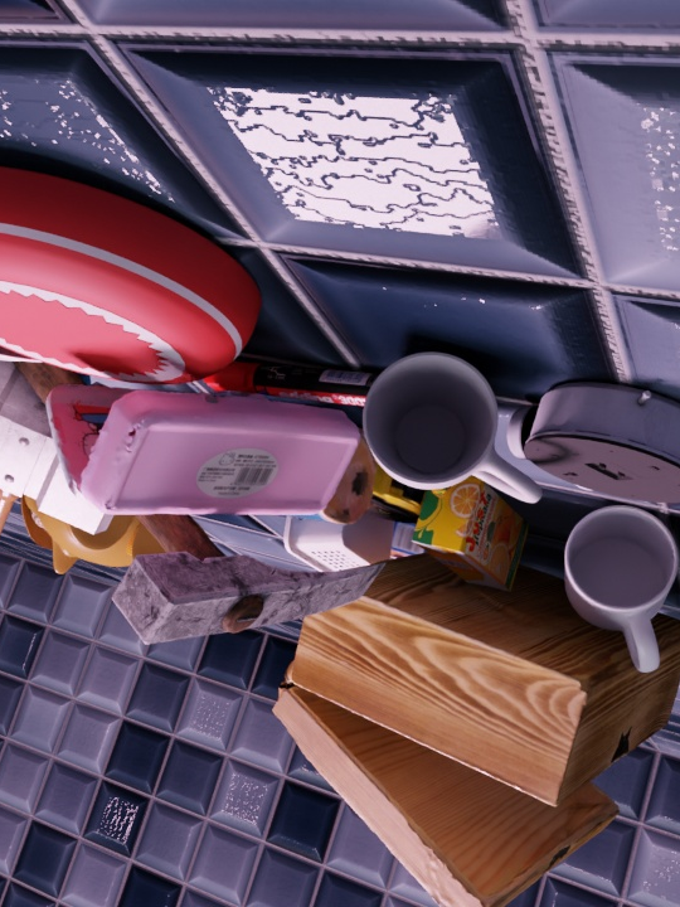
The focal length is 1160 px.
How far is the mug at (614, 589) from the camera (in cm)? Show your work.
Edge pixels: (637, 508), (637, 670)
True span parallel to the image plane ≈ 11.6 cm
Span in pixels = 670 - 508 = 162 px
Distance from the camera = focal length * true span / span in pixels = 1160 * 11.6 / 162 = 83.1 cm
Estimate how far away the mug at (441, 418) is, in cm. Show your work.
Edge pixels: (376, 378), (539, 499)
True span parallel to the image plane ≈ 11.5 cm
Span in pixels = sqrt((539 - 376)^2 + (499 - 378)^2) = 203 px
Distance from the camera = focal length * true span / span in pixels = 1160 * 11.5 / 203 = 65.7 cm
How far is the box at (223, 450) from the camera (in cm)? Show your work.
Edge pixels: (50, 430), (357, 448)
True span parallel to the image plane ≈ 19.4 cm
Span in pixels = sqrt((357 - 50)^2 + (448 - 430)^2) = 308 px
Distance from the camera = focal length * true span / span in pixels = 1160 * 19.4 / 308 = 73.1 cm
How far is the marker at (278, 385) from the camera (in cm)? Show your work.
Edge pixels: (208, 377), (366, 394)
True span parallel to the image plane ≈ 10.2 cm
Span in pixels = sqrt((366 - 208)^2 + (394 - 377)^2) = 159 px
Distance from the camera = focal length * true span / span in pixels = 1160 * 10.2 / 159 = 74.4 cm
